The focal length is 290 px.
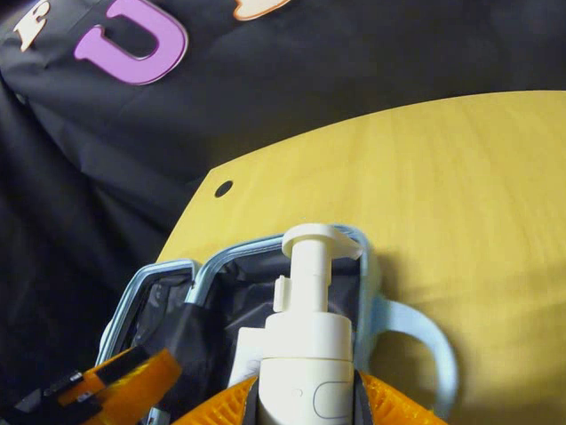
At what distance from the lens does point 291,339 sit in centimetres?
11.8

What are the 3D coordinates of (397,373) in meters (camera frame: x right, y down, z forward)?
(0.106, 0.167, 0.209)

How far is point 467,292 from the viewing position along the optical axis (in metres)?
0.229

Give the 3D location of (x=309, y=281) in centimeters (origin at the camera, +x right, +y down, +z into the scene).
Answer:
(1.4, 4.0, 14.3)

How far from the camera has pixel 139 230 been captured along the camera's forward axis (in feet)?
3.006

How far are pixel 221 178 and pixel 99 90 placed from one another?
503 mm

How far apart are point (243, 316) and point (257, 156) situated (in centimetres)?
51.7

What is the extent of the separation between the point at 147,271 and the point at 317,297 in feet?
1.310

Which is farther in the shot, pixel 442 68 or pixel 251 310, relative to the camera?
pixel 442 68

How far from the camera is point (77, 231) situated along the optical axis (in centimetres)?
74.3

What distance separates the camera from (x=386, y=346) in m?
0.237

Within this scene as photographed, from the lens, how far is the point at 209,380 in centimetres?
25.7

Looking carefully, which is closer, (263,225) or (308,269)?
(308,269)

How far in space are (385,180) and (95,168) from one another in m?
0.906

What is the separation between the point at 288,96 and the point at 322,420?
0.643 m

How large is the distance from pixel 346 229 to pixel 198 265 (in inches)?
8.96

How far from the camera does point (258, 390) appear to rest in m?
0.111

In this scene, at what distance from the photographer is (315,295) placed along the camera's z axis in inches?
5.45

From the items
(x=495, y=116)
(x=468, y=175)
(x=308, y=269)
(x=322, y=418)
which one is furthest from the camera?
(x=495, y=116)

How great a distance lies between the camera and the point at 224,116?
667mm

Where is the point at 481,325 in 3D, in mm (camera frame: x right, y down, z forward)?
(185, 111, 198)

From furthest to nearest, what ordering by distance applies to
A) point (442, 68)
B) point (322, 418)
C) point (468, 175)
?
point (442, 68)
point (468, 175)
point (322, 418)

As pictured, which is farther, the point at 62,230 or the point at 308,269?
the point at 62,230
